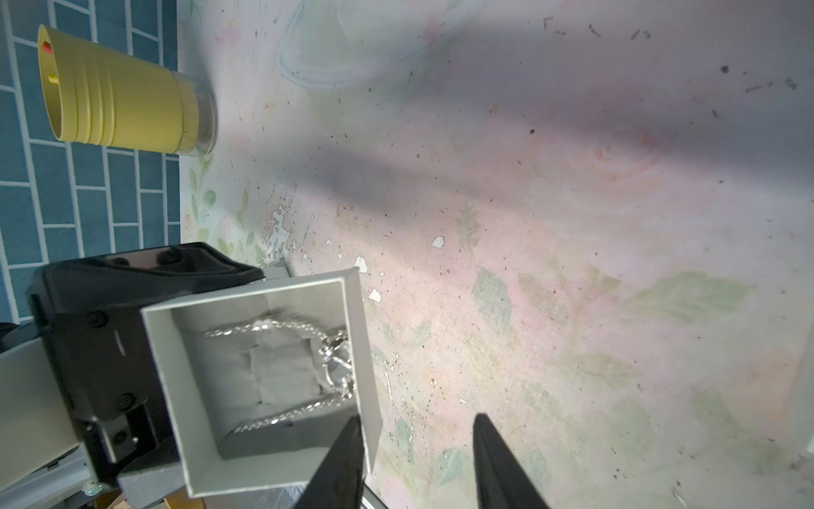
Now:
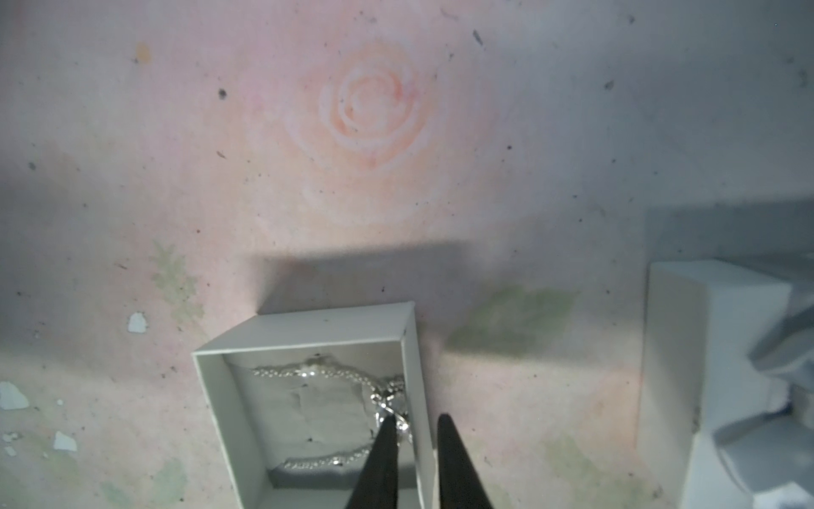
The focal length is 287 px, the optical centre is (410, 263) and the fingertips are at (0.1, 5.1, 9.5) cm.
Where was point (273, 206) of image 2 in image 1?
[541, 193]
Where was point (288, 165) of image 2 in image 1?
[558, 173]
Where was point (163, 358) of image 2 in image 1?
[444, 263]
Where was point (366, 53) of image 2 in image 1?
[630, 117]
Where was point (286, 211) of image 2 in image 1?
[548, 197]
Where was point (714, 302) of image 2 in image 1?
out of view
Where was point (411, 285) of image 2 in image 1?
[618, 255]
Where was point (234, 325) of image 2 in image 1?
[493, 255]
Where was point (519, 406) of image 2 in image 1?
[679, 356]
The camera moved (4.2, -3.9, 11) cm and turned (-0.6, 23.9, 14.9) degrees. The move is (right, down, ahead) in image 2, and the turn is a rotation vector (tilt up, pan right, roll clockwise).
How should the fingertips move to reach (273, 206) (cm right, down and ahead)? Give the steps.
Same point in image 1: (541, 193)
Lens distortion: small
Corrected for the turn = (541, 193) rotated by (0.6, -23.9, -14.9) degrees = (394, 181)
Shift in x = 394 − 273 = 121 px
Pixels from centre = 394 − 410 = -16 px
Depth = (focal length × move right − pixels from centre × move ahead) ÷ shift = (287 × 4.2 − (-16) × 11) ÷ 121 = (1205.4 − (-176)) ÷ 121 = 1381.4 ÷ 121 = 11.4 cm
Right of the camera ≈ -5.5 cm
Down from the camera ≈ -2.1 cm
Offset = (right, down, depth) − fingertips = (-5.5, -2.1, 11.4) − (0.1, 5.1, 9.5) = (-5.6, -7.2, 1.9) cm
Is that point where the fingertips would close? no
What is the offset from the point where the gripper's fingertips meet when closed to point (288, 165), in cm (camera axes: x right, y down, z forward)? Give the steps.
Same point in image 1: (558, 173)
Lens distortion: small
Corrected for the turn = (558, 173) rotated by (0.6, -23.9, -14.9) degrees = (404, 161)
Shift in x = 404 − 288 = 116 px
Pixels from centre = 404 − 410 = -6 px
Depth = (focal length × move right − pixels from centre × move ahead) ÷ shift = (287 × 4.2 − (-6) × 11) ÷ 116 = (1205.4 − (-66)) ÷ 116 = 1271.4 ÷ 116 = 11.0 cm
Right of the camera ≈ -4.7 cm
Down from the camera ≈ -3.5 cm
Offset = (right, down, depth) − fingertips = (-4.7, -3.5, 11.0) − (0.1, 5.1, 9.5) = (-4.8, -8.6, 1.5) cm
Is that point where the fingertips would close? no
